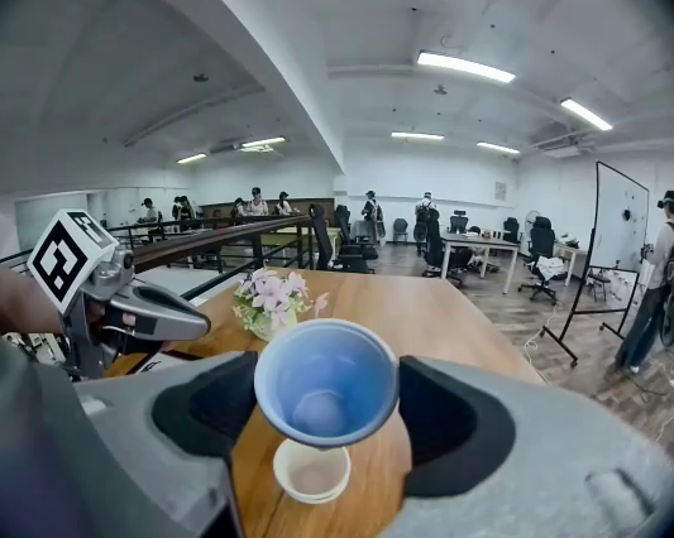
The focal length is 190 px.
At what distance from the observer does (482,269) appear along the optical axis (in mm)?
3109

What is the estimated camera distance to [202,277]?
9.131 ft

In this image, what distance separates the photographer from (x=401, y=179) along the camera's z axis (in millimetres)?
5205

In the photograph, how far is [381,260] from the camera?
165.65 inches

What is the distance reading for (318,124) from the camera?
2.17 m

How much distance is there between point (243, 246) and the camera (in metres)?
3.44

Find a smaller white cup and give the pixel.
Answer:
(310, 471)

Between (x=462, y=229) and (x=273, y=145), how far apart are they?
6.12 metres

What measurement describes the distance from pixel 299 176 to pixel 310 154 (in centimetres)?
72.9

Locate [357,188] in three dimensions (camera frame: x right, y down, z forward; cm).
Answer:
(61.8, -237.5, 538.5)

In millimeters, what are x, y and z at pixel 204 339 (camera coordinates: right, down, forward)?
(-351, 192, 428)

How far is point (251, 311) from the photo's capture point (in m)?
0.39

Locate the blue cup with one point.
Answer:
[326,383]

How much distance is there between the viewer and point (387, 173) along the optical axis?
204.24 inches

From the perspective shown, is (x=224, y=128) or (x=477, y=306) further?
(x=224, y=128)

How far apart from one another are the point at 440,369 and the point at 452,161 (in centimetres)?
668.1

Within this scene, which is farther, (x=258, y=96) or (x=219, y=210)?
(x=219, y=210)

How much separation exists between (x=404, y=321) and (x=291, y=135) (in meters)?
5.68

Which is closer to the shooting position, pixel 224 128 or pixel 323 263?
pixel 323 263
